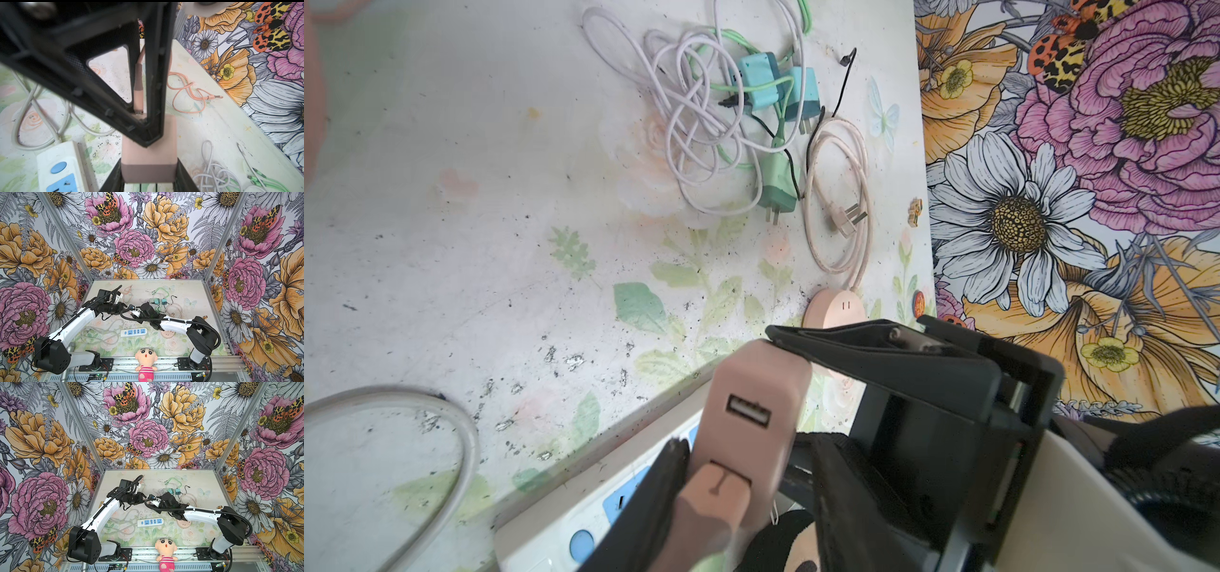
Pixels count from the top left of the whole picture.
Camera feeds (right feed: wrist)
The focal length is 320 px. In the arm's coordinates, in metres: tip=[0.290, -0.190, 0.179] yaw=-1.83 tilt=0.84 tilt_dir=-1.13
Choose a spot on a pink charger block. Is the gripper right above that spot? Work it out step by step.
Pink charger block: at (757, 396)
Going straight down, the gripper lands at: (586, 360)
Offset right in the picture ~ -0.004 m
Offset up in the picture ~ 0.021 m, ignoring height (the point only appears below the landing spot because of the viewpoint)
Picture right, in the arm's axes = (cos(yaw), sin(yaw)) = (cos(-1.83), sin(-1.83)) = (-0.256, -0.967)
Picture up, in the arm's axes = (-sin(yaw), cos(yaw)) = (0.967, -0.256)
Move = offset right * picture right + offset up * picture up = -0.004 * (-0.256, -0.967) + 0.021 * (0.967, -0.256) = (0.021, -0.002) m
Goal = tip + move = (0.290, -0.190) + (0.021, -0.002) = (0.311, -0.192) m
Distance to move = sqrt(0.021**2 + (-0.002)**2) = 0.021 m
Lined up (within 0.02 m)? 0.021 >= 0.02, so no
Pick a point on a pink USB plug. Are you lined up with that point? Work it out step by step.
Pink USB plug: at (718, 494)
Going straight down, the gripper lands at: (586, 360)
Offset right in the picture ~ -0.016 m, ignoring height (the point only appears right of the landing spot because of the viewpoint)
Offset up in the picture ~ 0.000 m
Picture right, in the arm's axes = (cos(yaw), sin(yaw)) = (cos(-1.83), sin(-1.83)) = (-0.256, -0.967)
Picture up, in the arm's axes = (-sin(yaw), cos(yaw)) = (0.967, -0.256)
Move = offset right * picture right + offset up * picture up = -0.016 * (-0.256, -0.967) + 0.000 * (0.967, -0.256) = (0.004, 0.015) m
Goal = tip + move = (0.290, -0.190) + (0.004, 0.015) = (0.294, -0.175) m
Distance to move = sqrt(0.004**2 + 0.015**2) = 0.016 m
Lined up (within 0.02 m)? 0.016 < 0.02, so yes
